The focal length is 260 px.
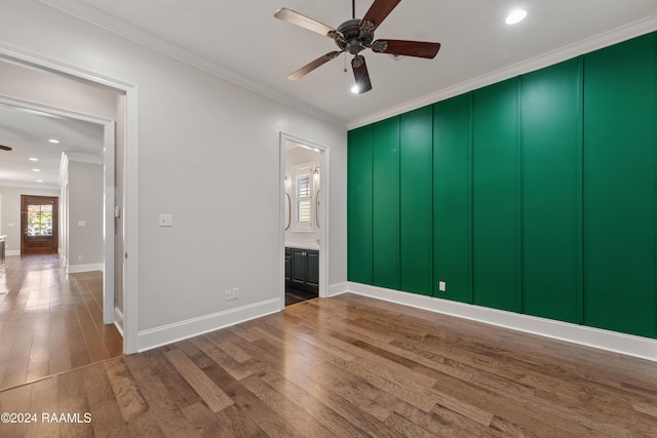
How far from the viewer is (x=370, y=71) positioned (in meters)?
3.11

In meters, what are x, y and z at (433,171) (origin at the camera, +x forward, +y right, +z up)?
(3.75, 1.51, 0.68)

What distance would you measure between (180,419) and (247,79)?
11.1 ft

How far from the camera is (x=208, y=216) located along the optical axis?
296 cm

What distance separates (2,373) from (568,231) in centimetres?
528

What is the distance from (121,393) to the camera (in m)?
1.87

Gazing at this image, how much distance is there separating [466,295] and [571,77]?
2.68 m

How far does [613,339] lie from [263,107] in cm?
457

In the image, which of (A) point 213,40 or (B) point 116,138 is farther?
(B) point 116,138

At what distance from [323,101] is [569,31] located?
2.73 metres

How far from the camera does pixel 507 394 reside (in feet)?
6.20

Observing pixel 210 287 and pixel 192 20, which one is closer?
pixel 192 20

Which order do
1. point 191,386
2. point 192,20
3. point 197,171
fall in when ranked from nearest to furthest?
point 191,386
point 192,20
point 197,171

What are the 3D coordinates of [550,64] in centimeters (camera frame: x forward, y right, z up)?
(283, 240, 167)

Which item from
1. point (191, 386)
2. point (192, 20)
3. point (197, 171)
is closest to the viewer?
point (191, 386)

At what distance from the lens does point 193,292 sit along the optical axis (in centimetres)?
284

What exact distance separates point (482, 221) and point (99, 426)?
3957mm

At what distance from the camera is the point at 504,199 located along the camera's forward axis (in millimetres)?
3154

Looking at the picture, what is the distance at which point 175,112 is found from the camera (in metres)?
2.73

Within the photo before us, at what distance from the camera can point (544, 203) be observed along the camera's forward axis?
9.49 feet

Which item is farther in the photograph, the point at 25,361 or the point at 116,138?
the point at 116,138

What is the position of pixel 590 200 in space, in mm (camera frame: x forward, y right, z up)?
(2645, 2649, 187)

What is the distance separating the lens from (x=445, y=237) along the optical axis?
3.64 m
